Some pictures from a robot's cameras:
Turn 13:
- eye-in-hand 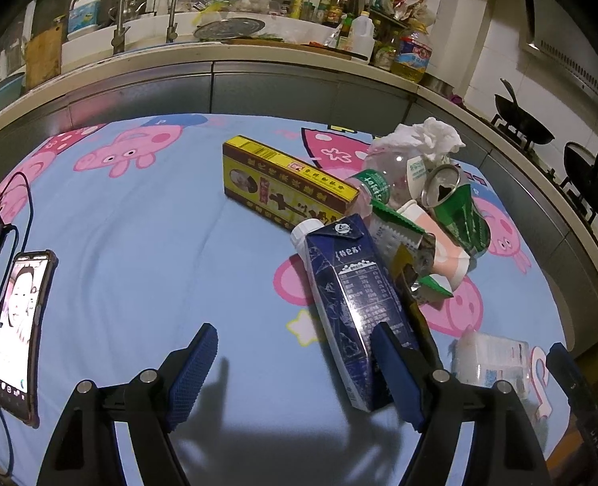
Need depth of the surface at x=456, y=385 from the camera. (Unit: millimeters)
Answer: 59 millimeters
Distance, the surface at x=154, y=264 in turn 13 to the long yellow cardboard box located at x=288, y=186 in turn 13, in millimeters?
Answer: 125 millimeters
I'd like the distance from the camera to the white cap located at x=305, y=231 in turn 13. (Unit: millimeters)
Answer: 170 millimeters
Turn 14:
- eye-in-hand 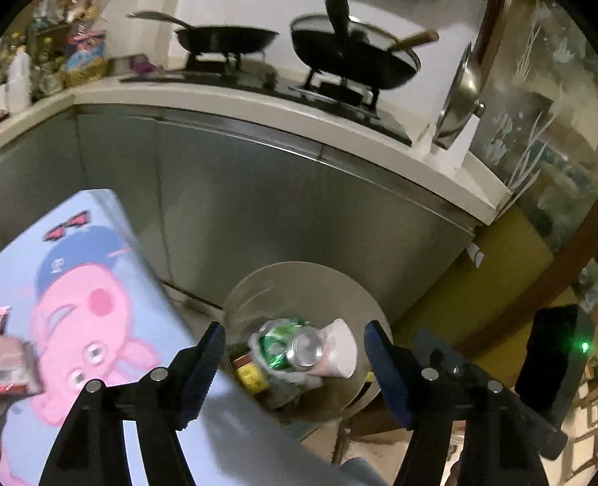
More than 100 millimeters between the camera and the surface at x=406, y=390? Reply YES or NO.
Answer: NO
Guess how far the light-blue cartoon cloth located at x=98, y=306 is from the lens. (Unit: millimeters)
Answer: 176 millimeters
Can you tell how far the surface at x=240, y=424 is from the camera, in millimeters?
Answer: 153 millimeters
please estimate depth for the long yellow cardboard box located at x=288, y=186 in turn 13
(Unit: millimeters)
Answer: 187 millimeters
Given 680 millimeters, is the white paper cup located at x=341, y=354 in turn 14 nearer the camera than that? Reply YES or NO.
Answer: YES
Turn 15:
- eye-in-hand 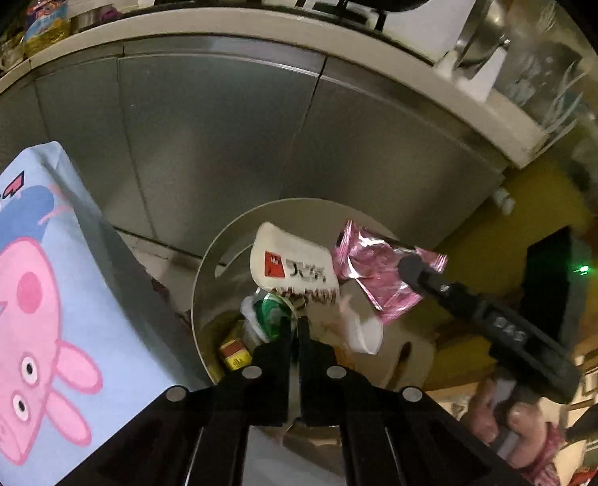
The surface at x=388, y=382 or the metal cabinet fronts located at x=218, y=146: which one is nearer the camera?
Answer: the surface at x=388, y=382
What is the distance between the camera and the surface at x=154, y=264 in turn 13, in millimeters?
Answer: 173 millimeters
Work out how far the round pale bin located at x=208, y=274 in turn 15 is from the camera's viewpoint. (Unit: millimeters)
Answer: 184 millimeters
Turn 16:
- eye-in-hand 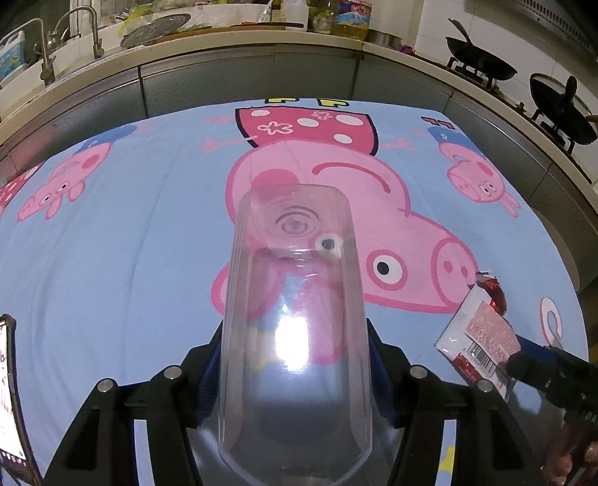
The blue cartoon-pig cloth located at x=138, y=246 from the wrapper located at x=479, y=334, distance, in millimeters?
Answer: 274 millimeters
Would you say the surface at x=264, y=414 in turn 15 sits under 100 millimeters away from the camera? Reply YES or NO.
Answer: YES
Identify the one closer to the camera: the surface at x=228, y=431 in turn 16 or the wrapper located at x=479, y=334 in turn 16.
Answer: the surface at x=228, y=431 in turn 16
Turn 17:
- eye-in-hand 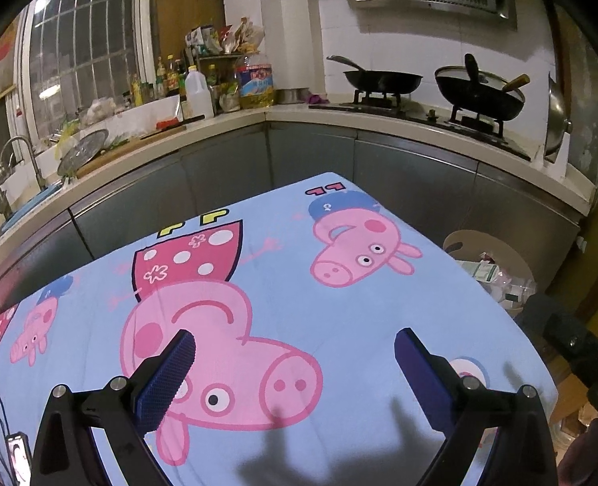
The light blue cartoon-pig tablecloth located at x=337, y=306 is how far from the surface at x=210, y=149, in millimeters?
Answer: 701 millimeters
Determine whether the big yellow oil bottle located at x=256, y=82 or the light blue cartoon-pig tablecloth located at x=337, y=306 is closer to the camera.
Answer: the light blue cartoon-pig tablecloth
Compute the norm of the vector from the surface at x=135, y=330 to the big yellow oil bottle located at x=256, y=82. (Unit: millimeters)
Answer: 1079 millimeters
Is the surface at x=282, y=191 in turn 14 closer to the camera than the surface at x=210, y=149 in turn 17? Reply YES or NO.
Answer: YES
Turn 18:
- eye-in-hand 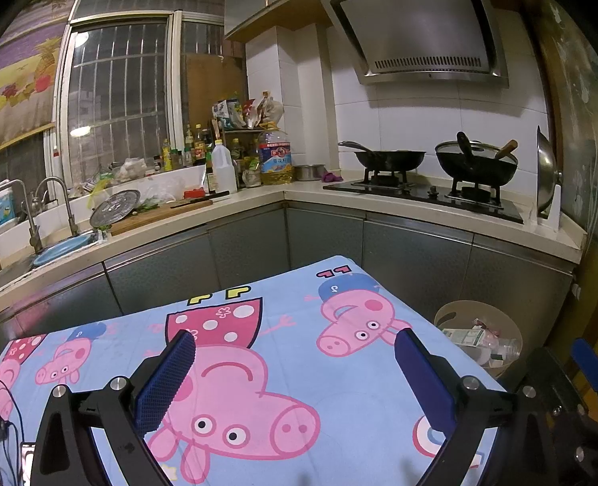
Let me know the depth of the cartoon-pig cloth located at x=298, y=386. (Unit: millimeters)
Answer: 289 millimeters
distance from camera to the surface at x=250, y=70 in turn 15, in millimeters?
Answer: 292 millimeters
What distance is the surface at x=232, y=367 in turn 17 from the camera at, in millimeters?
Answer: 214 millimeters
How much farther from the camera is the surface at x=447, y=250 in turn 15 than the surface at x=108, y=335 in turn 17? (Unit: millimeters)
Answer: 242 millimeters
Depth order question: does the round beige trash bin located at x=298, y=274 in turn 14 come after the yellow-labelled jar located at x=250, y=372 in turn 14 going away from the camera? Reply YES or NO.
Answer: YES
